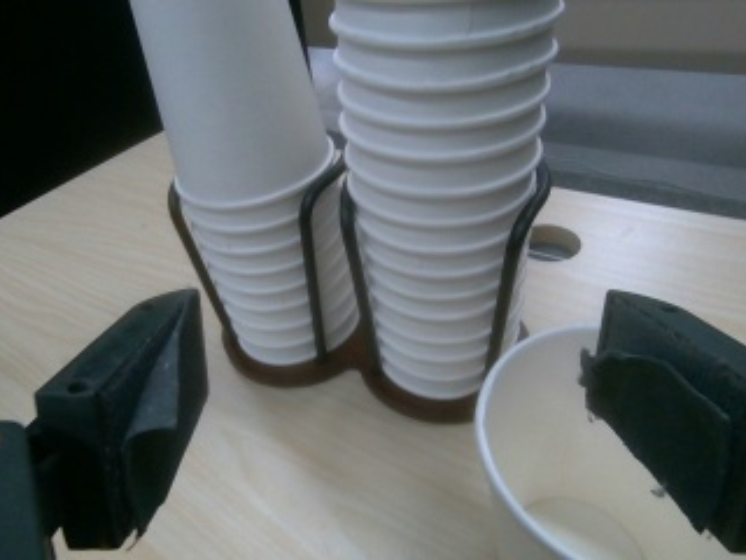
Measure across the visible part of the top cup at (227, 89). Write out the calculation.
Real size ≈ 7.2 cm
Opposite edges: (159, 109), (307, 68)
Size in the image = √((307 - 159)² + (109 - 68)²) = 154 px
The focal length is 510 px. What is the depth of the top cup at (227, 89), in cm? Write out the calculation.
Depth = focal length × real size / size in the image = 510 × 7.2 / 154 = 23.8 cm
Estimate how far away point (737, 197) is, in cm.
132.8
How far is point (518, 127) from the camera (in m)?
0.193
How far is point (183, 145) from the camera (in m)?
0.235
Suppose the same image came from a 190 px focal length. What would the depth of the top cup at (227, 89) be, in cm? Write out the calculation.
Depth = focal length × real size / size in the image = 190 × 7.2 / 154 = 8.9 cm
